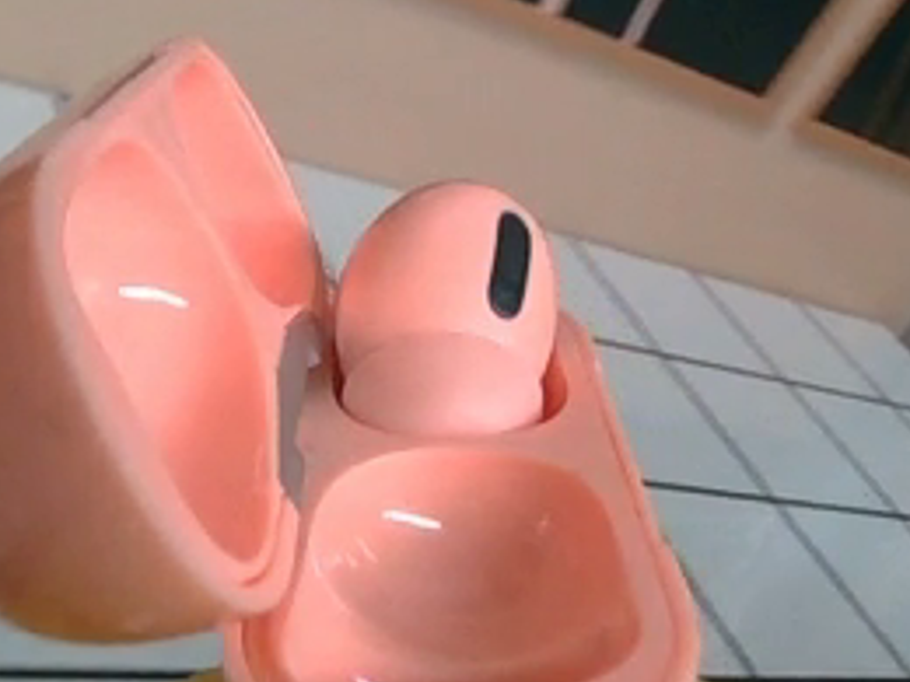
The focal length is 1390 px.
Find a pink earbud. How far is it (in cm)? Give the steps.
Pixel: (446, 309)
Endpoints: (337, 309), (554, 309)
Apparent size = 554 − 337 = 217 px
True size ≈ 1.4 cm
Distance from the camera = focal length × true size ÷ apparent size = 1390 × 1.4 ÷ 217 = 9.0 cm
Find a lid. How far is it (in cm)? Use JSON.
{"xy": [82, 337], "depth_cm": 5.5}
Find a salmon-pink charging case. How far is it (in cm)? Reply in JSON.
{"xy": [113, 449], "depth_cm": 5.5}
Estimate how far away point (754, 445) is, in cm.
65.6
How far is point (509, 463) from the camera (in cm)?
7.7
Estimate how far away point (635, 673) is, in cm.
6.2
